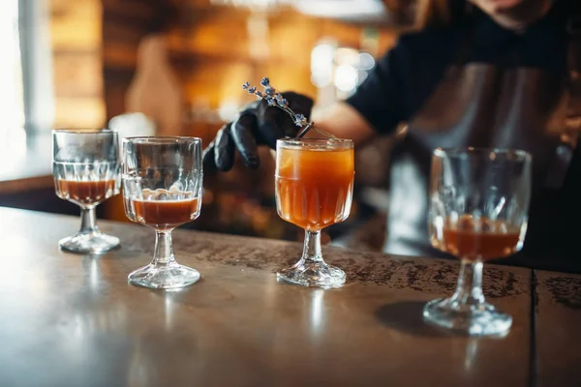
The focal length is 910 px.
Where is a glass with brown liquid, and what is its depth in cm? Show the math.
Pixel: (477, 227)
Edge pixels: (466, 332), (485, 150)
Size in pixels = √((485 - 466)² + (332 - 150)²) = 183 px
Real size ≈ 15.1 cm
Distance = focal length × real size / size in pixels = 910 × 15.1 / 183 = 75.1 cm
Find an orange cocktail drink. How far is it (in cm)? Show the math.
Pixel: (315, 199)
Edge pixels: (313, 284), (315, 139)
Size in pixels = √((315 - 313)² + (284 - 139)²) = 145 px
Real size ≈ 13.8 cm
Distance = focal length × real size / size in pixels = 910 × 13.8 / 145 = 86.6 cm
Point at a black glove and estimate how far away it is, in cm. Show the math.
Pixel: (255, 132)
Edge pixels: (203, 163), (309, 98)
Size in pixels = √((309 - 203)² + (163 - 98)²) = 124 px
Real size ≈ 13.1 cm
Distance = focal length × real size / size in pixels = 910 × 13.1 / 124 = 96.1 cm
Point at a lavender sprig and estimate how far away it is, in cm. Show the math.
Pixel: (283, 105)
Edge pixels: (244, 82), (336, 138)
Size in pixels = √((336 - 244)² + (138 - 82)²) = 108 px
Real size ≈ 10.1 cm
Distance = focal length × real size / size in pixels = 910 × 10.1 / 108 = 85.1 cm
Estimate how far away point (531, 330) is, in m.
0.748
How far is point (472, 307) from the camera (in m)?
0.765
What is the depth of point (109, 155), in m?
0.987
